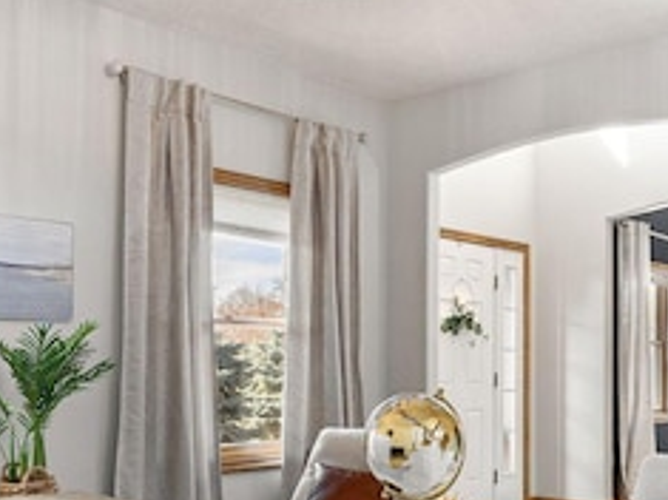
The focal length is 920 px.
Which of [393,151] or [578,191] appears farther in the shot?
[578,191]

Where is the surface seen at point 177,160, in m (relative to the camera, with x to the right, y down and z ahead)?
(-0.75, -0.42, 4.59)

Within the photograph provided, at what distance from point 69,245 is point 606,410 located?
452 cm

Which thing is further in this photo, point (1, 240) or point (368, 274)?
point (368, 274)

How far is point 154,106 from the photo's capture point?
180 inches

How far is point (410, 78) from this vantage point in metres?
5.45

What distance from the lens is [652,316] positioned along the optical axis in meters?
7.73

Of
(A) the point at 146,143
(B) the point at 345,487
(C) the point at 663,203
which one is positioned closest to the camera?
(B) the point at 345,487

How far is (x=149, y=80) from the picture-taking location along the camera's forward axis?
4.56m

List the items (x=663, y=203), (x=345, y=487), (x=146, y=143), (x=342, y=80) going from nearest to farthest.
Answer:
(x=345, y=487) → (x=146, y=143) → (x=342, y=80) → (x=663, y=203)

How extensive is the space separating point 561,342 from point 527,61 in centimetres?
291

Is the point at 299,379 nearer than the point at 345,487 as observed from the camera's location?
No

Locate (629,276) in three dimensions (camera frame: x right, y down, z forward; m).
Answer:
(2.36, 0.23, 7.26)

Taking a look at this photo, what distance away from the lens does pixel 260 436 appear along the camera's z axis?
5075 mm

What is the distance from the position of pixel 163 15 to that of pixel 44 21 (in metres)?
0.58

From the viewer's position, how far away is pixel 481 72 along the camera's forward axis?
5322mm

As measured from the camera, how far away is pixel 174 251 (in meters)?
4.51

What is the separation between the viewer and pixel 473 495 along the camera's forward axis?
6.69m

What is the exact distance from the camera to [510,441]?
7131mm

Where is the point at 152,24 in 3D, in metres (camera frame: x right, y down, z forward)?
(-0.87, -1.07, 4.67)

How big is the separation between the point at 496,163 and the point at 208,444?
3.68 m

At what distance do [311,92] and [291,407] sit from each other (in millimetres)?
1823

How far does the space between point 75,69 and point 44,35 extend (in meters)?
0.19
